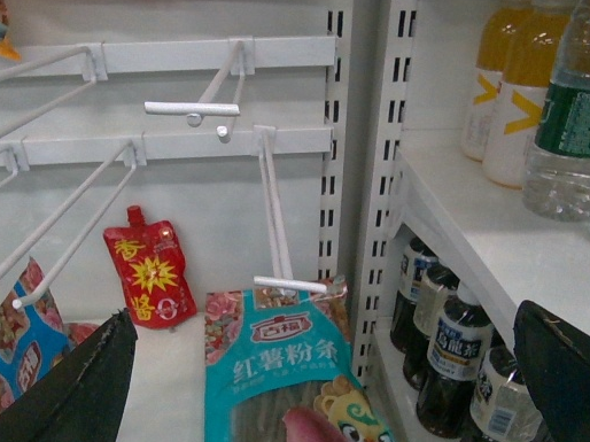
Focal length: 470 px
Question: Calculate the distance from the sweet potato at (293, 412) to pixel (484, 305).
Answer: 21.9 cm.

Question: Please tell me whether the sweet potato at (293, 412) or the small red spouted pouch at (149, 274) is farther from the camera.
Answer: The small red spouted pouch.

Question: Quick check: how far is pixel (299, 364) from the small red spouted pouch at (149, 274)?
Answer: 23.1 cm.

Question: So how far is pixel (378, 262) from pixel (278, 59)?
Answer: 32.2 cm.

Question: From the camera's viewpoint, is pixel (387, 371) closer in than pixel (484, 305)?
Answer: No.

